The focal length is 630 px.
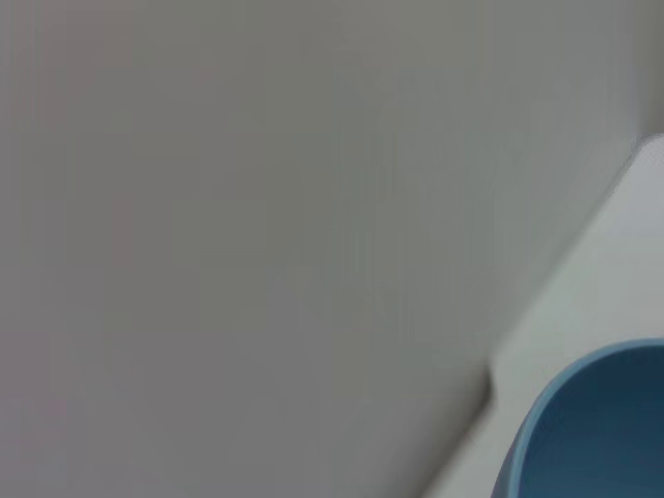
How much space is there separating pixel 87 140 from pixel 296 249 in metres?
0.124

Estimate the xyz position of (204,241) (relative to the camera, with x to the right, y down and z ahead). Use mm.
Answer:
(-56, -5, 294)

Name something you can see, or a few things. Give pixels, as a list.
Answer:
- blue bowl [598,432]

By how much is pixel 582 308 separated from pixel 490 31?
224 mm

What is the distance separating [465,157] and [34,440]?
12.79 inches

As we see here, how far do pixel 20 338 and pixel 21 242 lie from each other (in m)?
0.036

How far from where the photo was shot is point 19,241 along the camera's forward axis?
0.769 feet

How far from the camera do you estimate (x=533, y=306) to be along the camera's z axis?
52.3 centimetres

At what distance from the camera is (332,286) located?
1.188 feet

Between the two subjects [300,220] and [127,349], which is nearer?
[127,349]

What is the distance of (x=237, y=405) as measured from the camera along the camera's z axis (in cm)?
32.0

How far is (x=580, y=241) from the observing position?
577 mm

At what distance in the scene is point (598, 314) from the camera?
1.602ft

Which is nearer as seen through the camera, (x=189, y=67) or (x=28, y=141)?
(x=28, y=141)

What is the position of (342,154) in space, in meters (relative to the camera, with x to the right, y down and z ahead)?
(0.010, -0.055, 0.356)

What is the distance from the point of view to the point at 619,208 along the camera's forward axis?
0.601m

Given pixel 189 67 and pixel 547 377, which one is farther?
pixel 547 377

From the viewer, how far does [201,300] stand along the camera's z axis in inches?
11.66
